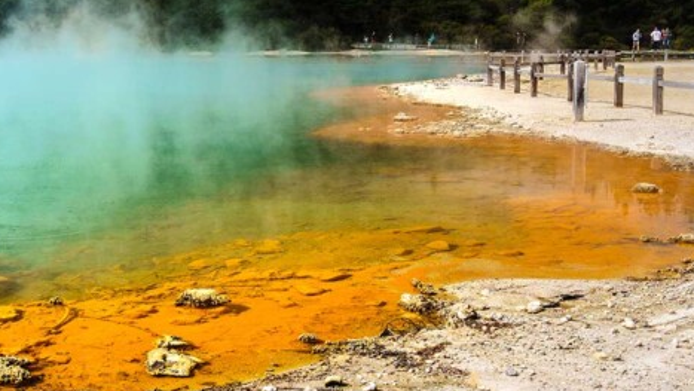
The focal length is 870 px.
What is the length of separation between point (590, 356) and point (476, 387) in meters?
0.41

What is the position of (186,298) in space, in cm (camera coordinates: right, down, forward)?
(-62, 39, 341)

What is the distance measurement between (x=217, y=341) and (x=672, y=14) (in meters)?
3.85

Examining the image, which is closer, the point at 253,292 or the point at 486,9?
the point at 253,292

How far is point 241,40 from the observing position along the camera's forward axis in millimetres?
4553

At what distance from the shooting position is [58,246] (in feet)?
14.2

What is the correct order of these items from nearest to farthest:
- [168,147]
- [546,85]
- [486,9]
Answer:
[486,9], [168,147], [546,85]

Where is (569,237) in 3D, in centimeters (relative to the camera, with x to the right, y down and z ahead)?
(104, 19, 405)

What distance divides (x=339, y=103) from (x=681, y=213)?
15.5 ft

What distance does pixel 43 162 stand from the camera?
5.37m

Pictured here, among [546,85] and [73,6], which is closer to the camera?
[73,6]

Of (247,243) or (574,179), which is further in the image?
(574,179)

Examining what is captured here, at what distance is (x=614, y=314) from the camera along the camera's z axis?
10.00 ft

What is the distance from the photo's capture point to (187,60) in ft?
16.7

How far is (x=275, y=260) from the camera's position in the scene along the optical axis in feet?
12.9

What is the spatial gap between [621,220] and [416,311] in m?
1.58

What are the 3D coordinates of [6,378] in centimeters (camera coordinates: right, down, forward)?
(-105, 56, 278)

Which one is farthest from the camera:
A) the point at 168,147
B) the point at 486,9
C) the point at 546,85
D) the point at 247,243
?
the point at 546,85

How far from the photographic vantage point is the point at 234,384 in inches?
106

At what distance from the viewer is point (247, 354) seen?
2911 mm

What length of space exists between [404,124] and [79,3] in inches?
150

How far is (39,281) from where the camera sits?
3.90 metres

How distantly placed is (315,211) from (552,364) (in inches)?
85.5
